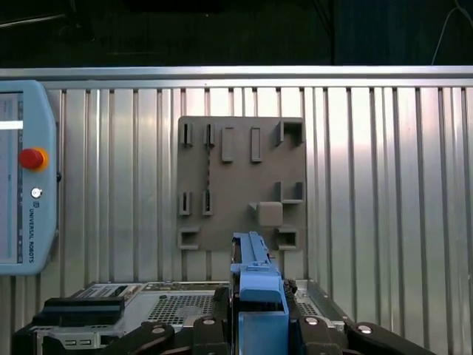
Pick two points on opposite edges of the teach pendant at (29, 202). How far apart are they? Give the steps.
Real size ≈ 29.0 cm
Edge pixels: (29, 80), (29, 274)
Size in the image = 274 - 80 = 194 px
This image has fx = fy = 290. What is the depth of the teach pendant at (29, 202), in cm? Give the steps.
Depth = focal length × real size / size in the image = 290 × 29.0 / 194 = 43.4 cm
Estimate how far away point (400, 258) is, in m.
0.483
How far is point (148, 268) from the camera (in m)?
0.471
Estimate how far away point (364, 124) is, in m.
0.490
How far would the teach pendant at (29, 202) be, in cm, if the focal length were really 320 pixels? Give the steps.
Depth = focal length × real size / size in the image = 320 × 29.0 / 194 = 47.8 cm
